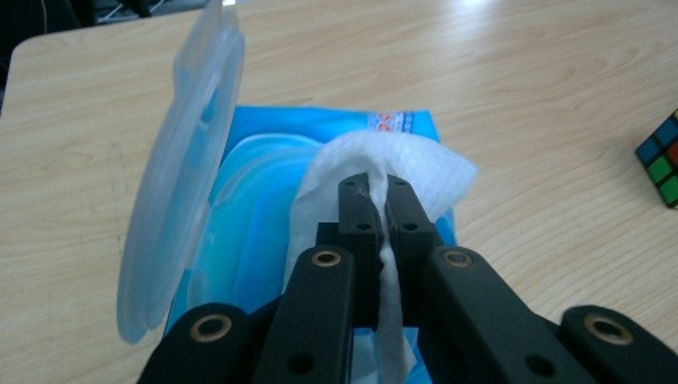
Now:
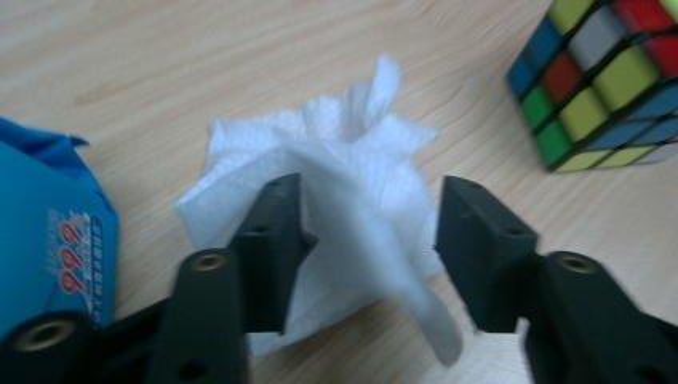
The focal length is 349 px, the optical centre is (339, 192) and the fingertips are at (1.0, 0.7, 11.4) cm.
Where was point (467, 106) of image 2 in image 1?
[609, 163]
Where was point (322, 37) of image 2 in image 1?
[512, 112]
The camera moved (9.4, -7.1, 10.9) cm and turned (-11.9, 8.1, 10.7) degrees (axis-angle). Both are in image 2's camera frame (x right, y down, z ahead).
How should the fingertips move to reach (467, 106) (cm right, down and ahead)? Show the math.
Match in image 1: (609, 163)
Lens distortion: too large to triangulate
Depth by eye ≈ 16.2 cm
Right of the camera = (x - centre x) * depth / focal length = (467 - 339) * 16.2 / 349 = 5.9 cm
Down from the camera = (y - centre y) * depth / focal length = (106 - 192) * 16.2 / 349 = -4.0 cm
From the fingertips = (right, down, depth) - fingertips = (5.9, -4.0, 16.2) - (1.0, 0.7, 11.4) = (4.9, -4.7, 4.8) cm
Is that point where the fingertips would close? no
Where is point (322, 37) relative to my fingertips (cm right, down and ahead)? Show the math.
Match in image 1: (512, 112)
Lens distortion: small
Without the rotation = (512, 112) rotated by (11.9, -8.1, -10.7) degrees = (441, 10)
Disparity in x = 441 - 322 = 119 px
Pixels from centre = 441 - 339 = 102 px
Depth = (focal length * move right - pixels from centre * move ahead) / disparity = (349 * 9.4 - 102 * 10.9) / 119 = (3280.6 - 1111.8) / 119 = 2168.8 / 119 = 18.2 cm
Right of the camera = (x - centre x) * depth / focal length = (322 - 339) * 18.2 / 349 = -0.9 cm
Down from the camera = (y - centre y) * depth / focal length = (37 - 192) * 18.2 / 349 = -8.1 cm
From the fingertips = (right, down, depth) - fingertips = (-0.9, -8.1, 18.2) - (1.0, 0.7, 11.4) = (-1.9, -8.8, 6.8) cm
Is that point where the fingertips would close? no
